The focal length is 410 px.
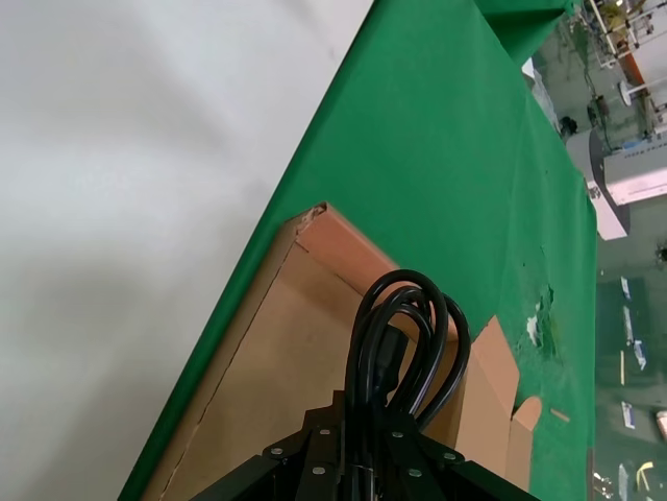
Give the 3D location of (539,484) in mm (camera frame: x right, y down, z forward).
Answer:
(234, 266, 465)

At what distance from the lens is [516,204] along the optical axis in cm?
58.3

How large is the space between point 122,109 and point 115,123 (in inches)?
0.44

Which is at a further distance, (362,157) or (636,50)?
(636,50)

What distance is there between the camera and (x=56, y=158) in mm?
207

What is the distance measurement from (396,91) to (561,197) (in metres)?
0.438

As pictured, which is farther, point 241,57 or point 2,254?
point 241,57

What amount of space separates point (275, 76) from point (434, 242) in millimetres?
224

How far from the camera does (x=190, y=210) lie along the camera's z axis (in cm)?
25.1

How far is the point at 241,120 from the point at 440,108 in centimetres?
29.0

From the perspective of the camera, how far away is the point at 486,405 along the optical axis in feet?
1.199

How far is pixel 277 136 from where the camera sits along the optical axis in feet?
1.024

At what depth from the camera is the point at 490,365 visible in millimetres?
378

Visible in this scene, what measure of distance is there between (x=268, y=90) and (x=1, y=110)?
17.2cm

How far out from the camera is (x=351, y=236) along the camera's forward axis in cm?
27.8

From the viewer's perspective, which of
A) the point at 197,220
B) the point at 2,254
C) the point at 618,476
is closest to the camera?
the point at 2,254

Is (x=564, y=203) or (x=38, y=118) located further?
(x=564, y=203)

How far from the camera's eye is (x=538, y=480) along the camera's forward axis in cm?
46.7

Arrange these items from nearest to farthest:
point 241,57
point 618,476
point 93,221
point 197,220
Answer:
point 93,221, point 197,220, point 241,57, point 618,476

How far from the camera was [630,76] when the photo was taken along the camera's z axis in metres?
5.201

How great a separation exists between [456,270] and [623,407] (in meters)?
3.188

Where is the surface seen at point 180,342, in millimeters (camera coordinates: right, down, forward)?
(-88, 51, 231)

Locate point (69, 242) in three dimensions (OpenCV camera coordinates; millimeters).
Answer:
(-134, -5, 203)
